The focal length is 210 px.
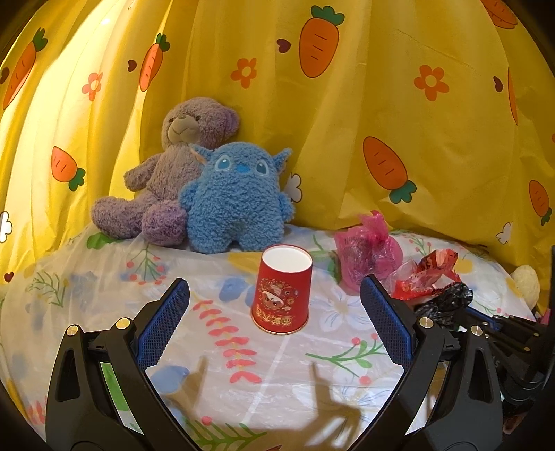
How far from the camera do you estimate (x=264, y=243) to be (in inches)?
13.63

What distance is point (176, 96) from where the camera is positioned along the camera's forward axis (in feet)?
1.49

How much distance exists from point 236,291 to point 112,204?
0.30 metres

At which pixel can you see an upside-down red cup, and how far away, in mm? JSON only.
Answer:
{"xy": [282, 288], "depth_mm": 193}

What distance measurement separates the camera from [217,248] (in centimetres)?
33.2

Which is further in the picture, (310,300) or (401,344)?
(310,300)

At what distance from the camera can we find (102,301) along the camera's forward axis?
19.3cm

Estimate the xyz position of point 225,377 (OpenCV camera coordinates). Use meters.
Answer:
(-0.046, 0.147, 0.154)

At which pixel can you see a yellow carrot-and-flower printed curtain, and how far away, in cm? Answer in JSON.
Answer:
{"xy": [399, 104], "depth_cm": 33.3}

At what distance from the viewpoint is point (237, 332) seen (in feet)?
0.69

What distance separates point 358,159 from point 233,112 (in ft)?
1.03

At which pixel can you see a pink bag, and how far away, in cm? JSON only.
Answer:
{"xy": [368, 250], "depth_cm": 26.6}

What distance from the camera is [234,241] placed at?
0.37 meters

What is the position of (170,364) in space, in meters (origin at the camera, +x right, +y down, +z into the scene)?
(-0.103, 0.142, 0.155)

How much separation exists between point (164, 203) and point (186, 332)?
20.9cm

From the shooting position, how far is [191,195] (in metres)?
0.34

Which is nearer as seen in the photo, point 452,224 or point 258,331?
point 258,331

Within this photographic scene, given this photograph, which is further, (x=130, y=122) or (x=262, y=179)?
(x=130, y=122)

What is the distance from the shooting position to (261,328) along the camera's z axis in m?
0.22

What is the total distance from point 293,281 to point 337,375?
111 mm
